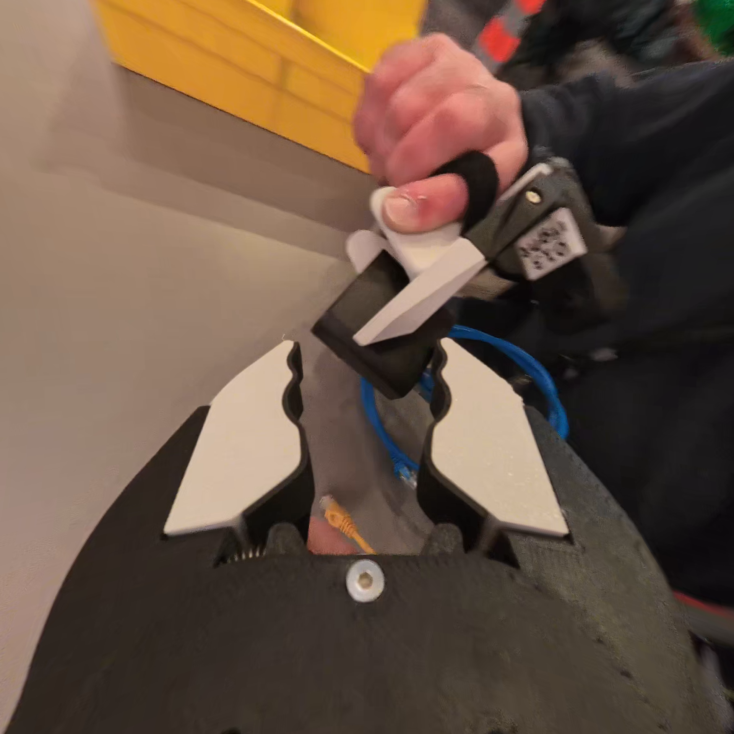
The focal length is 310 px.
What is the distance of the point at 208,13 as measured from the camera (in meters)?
0.225

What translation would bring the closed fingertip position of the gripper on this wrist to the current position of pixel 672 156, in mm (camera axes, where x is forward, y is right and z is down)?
(153, 293, -191)

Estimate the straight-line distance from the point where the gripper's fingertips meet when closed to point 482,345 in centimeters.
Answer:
30.1

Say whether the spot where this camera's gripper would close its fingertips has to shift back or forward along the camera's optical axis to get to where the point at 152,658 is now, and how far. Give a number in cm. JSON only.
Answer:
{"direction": "back", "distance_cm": 10.1}

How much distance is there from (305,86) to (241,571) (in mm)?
359

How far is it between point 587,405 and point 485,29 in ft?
4.415

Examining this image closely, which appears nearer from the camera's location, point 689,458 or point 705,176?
point 689,458

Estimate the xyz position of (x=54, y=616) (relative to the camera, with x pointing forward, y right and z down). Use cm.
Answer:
(4.8, -4.9, 3.9)

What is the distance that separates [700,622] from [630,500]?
185 millimetres

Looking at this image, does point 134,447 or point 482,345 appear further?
point 482,345

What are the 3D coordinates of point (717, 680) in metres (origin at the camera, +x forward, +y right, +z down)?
(0.338, 0.384, 0.344)

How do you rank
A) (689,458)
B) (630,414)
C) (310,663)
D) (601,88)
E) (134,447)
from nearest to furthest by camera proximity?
(310,663) < (134,447) < (689,458) < (630,414) < (601,88)

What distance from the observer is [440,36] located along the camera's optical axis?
6.02 inches

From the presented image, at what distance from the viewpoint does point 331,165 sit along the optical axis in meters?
0.347

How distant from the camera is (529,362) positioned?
24.7 centimetres

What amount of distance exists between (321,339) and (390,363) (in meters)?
0.032

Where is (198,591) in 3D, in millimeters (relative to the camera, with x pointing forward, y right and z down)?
(48, -26, 35)

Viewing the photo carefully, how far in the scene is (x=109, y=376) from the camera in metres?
0.219

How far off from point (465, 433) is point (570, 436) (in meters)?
0.286

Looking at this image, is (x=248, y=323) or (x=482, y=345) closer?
(x=248, y=323)

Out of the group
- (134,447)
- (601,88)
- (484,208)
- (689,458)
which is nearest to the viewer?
(484,208)

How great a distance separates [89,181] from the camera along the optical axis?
0.239 meters

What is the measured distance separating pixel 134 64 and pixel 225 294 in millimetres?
211

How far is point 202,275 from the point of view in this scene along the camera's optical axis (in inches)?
10.31

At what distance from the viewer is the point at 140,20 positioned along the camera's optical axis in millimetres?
232

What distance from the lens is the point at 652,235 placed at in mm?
289

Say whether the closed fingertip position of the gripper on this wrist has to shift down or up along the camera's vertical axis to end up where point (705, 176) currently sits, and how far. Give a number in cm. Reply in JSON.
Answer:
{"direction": "up", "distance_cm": 16.1}
